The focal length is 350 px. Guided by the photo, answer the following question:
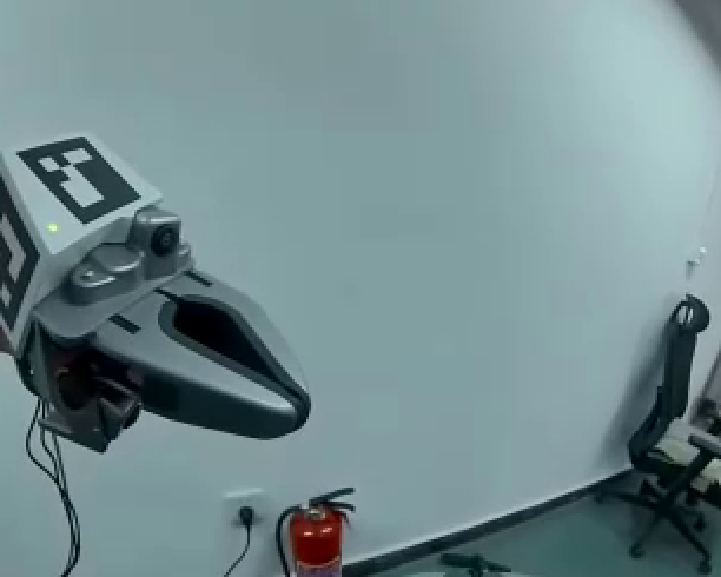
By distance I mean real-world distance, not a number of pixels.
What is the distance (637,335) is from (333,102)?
1.345 metres

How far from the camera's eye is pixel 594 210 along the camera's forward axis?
950 mm

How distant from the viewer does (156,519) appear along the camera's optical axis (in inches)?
28.19

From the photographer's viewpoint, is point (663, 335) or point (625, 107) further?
point (663, 335)

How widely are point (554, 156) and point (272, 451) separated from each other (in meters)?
1.016

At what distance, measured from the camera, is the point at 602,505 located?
127.7 cm

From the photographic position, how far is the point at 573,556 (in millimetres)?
967

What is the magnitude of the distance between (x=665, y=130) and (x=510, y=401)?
1.121m

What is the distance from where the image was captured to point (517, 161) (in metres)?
0.843

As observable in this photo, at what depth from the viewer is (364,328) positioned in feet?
2.654

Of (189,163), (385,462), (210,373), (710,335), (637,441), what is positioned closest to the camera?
(210,373)

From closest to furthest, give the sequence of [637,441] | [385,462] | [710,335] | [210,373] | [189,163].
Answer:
1. [210,373]
2. [189,163]
3. [385,462]
4. [637,441]
5. [710,335]

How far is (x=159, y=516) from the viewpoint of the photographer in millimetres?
716

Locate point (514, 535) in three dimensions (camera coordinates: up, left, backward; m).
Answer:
(-0.988, -0.583, -1.111)

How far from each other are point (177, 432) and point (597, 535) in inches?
64.59

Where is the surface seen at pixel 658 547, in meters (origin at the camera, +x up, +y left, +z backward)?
(-1.129, -1.313, -0.943)

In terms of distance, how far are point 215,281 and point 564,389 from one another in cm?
120.7

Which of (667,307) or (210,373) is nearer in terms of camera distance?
(210,373)

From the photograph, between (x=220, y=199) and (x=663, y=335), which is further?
(x=663, y=335)

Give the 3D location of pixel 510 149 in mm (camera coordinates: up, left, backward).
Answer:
(353, -337, -831)

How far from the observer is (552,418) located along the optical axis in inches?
42.91

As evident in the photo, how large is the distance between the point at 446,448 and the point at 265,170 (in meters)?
0.839

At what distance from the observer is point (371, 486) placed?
89.6 cm
